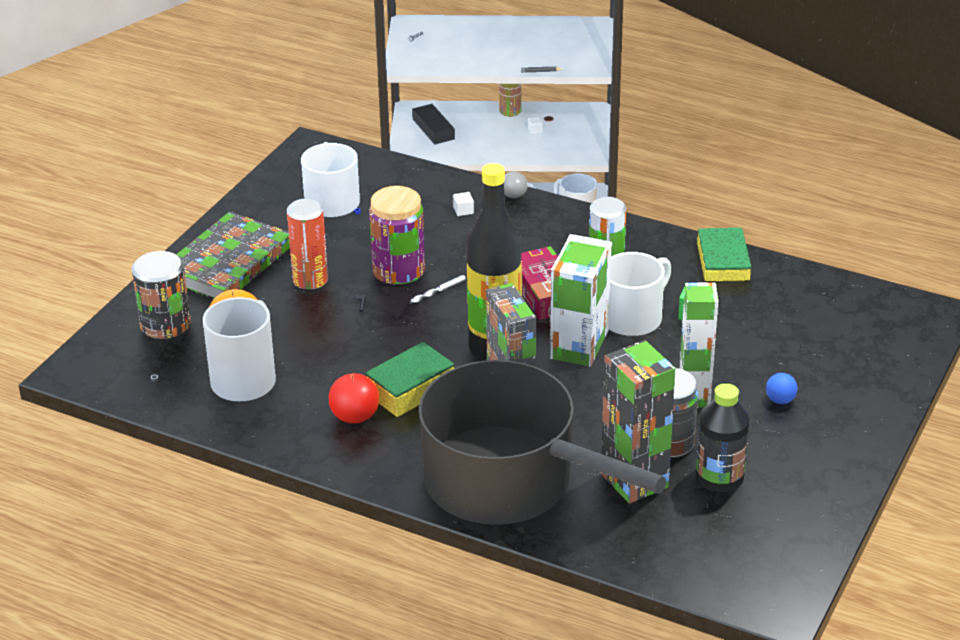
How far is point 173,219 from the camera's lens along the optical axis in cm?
474.0

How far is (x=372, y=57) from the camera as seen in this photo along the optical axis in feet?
17.59

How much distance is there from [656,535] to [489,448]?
27.2 centimetres

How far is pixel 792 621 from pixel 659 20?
3352 millimetres

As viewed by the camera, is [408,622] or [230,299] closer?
[230,299]

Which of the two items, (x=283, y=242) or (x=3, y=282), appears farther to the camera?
(x=3, y=282)

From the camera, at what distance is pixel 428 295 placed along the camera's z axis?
2919 mm

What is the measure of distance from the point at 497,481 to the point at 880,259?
2307mm

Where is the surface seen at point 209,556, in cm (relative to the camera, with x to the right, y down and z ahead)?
(-52.5, 45.9, 380.5)

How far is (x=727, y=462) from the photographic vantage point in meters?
2.54

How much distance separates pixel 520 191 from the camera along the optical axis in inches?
122.48

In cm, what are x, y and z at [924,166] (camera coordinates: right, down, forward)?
(110.9, -38.3, 488.7)

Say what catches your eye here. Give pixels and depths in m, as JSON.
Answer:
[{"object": "sponge", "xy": [408, 377], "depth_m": 2.707}, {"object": "block", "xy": [463, 204], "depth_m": 3.084}]

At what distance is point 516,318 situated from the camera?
2.60 metres

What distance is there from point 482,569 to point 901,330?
1.20 meters

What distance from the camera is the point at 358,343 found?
2.84 m

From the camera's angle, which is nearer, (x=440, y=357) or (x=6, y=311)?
(x=440, y=357)

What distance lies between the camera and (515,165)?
4.46 metres
